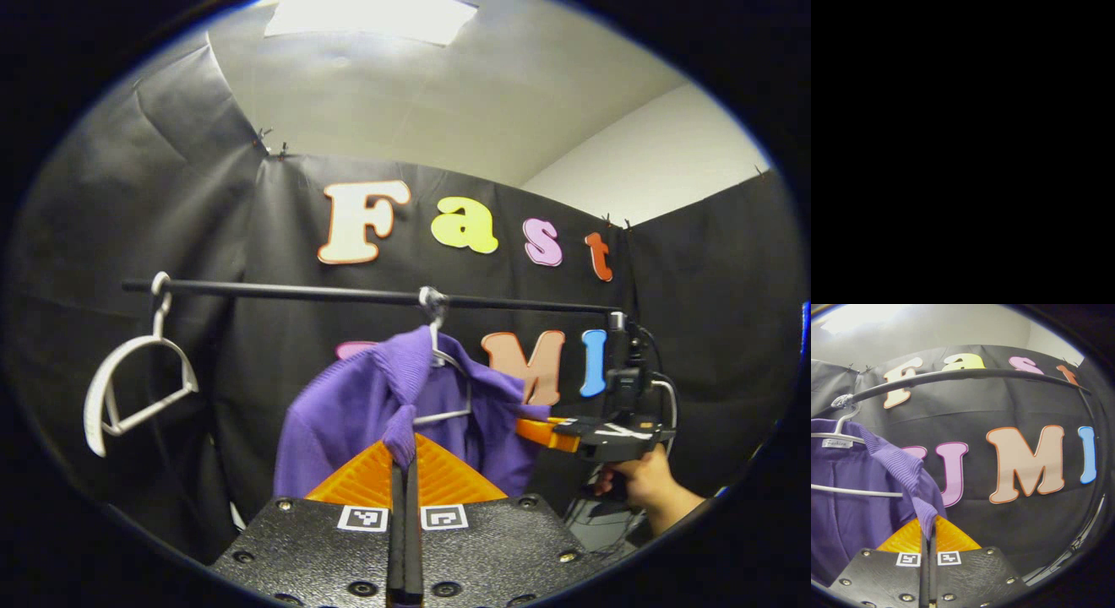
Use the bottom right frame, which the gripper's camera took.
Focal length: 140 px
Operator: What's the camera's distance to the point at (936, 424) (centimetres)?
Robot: About 50.7 centimetres from the camera.
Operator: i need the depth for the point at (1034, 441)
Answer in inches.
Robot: Somewhere near 18.1 inches.
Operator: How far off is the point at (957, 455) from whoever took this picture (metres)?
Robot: About 0.481 metres.
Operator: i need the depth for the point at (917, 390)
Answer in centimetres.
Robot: It's 53.7 centimetres away.
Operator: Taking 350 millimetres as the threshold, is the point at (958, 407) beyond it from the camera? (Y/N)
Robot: Y
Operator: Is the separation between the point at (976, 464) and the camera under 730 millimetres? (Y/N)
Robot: Y
